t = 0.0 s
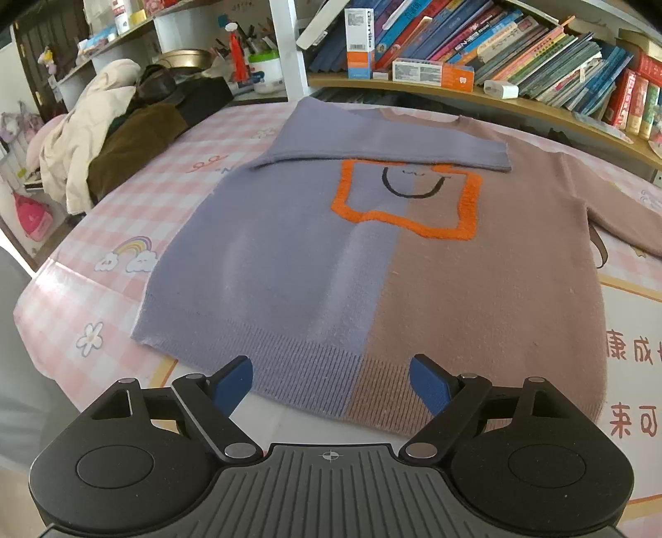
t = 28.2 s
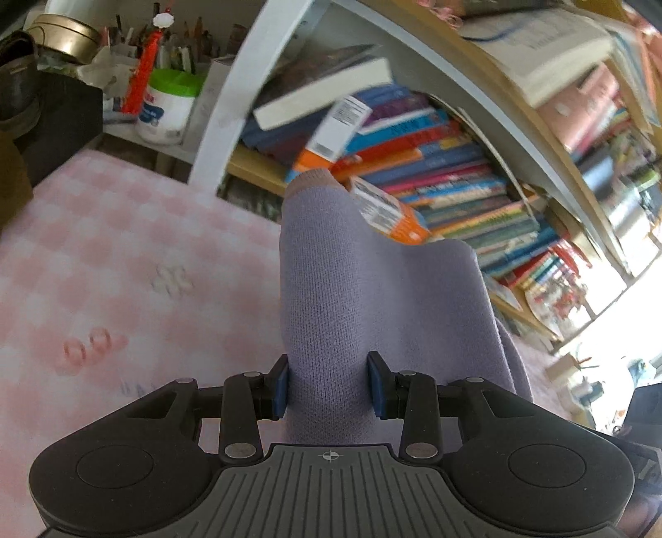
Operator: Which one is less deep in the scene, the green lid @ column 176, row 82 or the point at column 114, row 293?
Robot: The point at column 114, row 293.
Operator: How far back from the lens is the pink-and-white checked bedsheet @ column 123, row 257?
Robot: Roughly 9.2 inches.
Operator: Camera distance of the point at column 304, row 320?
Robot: Roughly 5.2 inches.
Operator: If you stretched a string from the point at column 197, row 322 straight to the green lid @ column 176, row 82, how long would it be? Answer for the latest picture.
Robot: Roughly 13.0 inches.
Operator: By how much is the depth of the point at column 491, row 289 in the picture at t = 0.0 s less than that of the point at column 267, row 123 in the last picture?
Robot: 3.6 inches.
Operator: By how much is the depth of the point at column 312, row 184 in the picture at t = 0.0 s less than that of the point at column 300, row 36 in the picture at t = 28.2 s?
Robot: 5.0 inches.
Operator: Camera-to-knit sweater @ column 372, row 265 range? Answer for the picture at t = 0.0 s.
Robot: Roughly 8.8 inches.
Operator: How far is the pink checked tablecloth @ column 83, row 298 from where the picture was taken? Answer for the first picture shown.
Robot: Roughly 9.8 inches.
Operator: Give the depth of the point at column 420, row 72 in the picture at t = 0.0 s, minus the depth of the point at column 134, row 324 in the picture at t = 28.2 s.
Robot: 8.5 inches.
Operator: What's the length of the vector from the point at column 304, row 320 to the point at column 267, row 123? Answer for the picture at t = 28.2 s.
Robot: Roughly 9.9 inches.
